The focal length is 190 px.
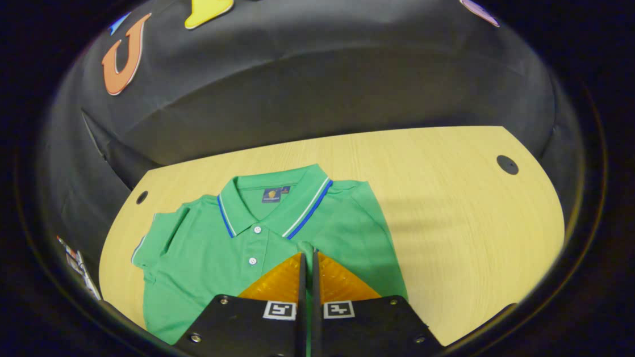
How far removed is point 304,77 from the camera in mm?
255

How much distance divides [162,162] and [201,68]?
1.215 feet

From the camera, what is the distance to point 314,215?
21.9 cm

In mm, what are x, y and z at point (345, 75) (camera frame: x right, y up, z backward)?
(48, 189, -250)

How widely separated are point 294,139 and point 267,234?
22.7 cm

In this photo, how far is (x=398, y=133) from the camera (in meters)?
0.311

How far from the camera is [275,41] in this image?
202 millimetres

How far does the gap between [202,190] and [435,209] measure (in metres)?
0.381

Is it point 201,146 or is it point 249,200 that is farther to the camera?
point 201,146

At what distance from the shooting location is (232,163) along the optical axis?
1.124 ft

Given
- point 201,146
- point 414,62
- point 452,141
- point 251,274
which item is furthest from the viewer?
point 201,146

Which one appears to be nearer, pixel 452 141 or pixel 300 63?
pixel 300 63

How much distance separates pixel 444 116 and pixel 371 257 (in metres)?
0.338

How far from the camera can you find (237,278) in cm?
16.4

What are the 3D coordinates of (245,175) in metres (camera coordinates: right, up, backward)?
(-0.127, 0.005, -0.305)

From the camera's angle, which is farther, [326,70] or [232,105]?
[232,105]

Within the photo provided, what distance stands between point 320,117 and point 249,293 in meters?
0.315

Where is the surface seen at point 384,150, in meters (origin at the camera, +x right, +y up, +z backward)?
(0.112, 0.053, -0.283)

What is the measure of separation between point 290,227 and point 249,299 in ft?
0.479

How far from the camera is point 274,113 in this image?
0.311 metres

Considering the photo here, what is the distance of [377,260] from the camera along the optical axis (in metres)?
0.160

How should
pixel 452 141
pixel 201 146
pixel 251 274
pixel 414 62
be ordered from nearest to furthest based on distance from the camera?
pixel 251 274, pixel 414 62, pixel 452 141, pixel 201 146

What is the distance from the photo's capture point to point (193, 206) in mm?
265
